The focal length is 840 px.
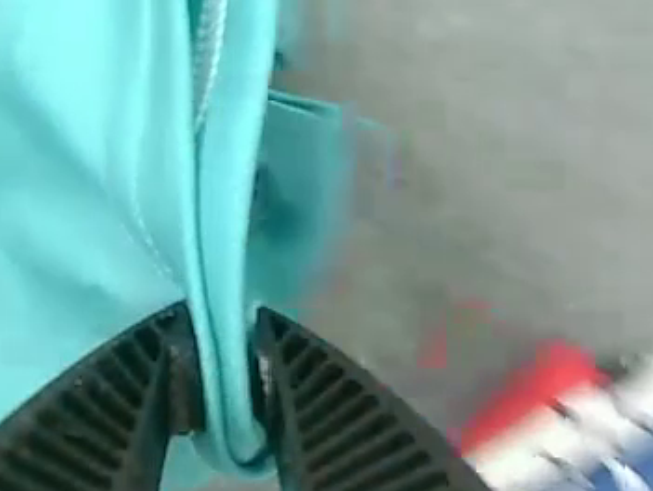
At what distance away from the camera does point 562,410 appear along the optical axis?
0.349m

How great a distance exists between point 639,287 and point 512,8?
145 mm

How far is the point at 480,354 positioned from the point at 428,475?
10.96 inches

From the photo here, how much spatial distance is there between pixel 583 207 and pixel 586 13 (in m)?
0.086

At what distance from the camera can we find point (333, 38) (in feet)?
1.066

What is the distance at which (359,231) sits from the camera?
1.112 ft

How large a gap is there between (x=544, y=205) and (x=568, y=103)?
0.153ft

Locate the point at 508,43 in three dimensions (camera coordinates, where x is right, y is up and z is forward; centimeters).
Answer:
(7.8, 8.6, 35.8)

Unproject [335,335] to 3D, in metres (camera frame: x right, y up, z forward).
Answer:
(0.004, -0.036, 0.338)

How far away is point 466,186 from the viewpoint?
357 mm

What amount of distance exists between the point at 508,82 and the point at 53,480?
304mm

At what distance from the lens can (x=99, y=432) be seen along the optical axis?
10.3 centimetres

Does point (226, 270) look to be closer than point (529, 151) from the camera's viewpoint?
Yes

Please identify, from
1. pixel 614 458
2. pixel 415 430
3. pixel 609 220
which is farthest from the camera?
pixel 609 220

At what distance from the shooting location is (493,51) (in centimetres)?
35.6

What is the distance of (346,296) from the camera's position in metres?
0.338

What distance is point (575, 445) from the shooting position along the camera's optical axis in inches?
13.49

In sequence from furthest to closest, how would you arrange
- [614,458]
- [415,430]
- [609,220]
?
[609,220] → [614,458] → [415,430]

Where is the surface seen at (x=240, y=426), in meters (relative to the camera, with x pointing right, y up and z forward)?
(-0.013, -0.027, 0.125)

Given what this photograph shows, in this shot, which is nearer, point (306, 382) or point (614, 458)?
point (306, 382)

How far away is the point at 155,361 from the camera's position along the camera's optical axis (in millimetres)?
117

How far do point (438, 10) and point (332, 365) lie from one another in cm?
25.5
